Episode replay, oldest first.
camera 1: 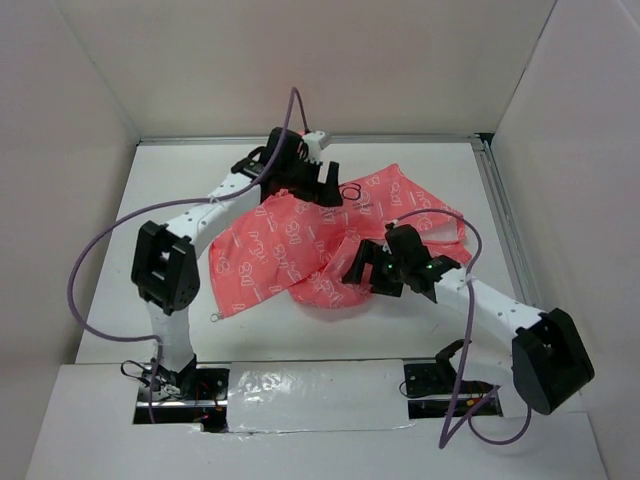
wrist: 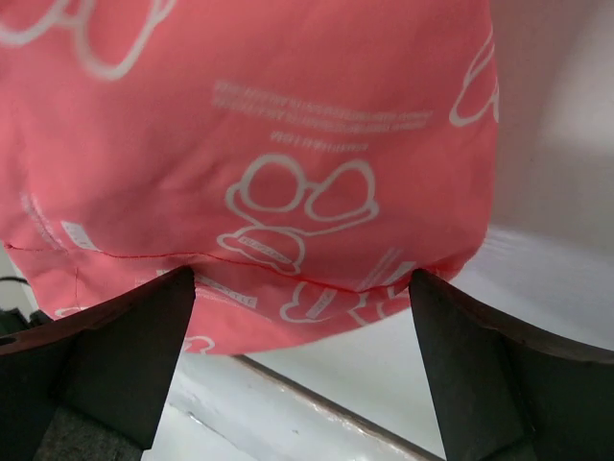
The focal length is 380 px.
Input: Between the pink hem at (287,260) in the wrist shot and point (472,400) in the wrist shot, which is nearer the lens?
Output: point (472,400) in the wrist shot
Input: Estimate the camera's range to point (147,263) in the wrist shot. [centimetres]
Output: 13.8 centimetres
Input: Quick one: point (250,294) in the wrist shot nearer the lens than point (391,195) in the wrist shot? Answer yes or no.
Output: no
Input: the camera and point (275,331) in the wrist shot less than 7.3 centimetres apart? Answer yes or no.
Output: no
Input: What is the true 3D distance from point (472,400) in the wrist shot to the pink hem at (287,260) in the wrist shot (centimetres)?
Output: 7.0 centimetres
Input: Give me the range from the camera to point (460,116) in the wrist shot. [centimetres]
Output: 10.8 centimetres
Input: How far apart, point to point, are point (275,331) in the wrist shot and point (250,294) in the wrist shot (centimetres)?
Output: 2.5 centimetres
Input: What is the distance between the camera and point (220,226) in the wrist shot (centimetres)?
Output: 12.4 centimetres
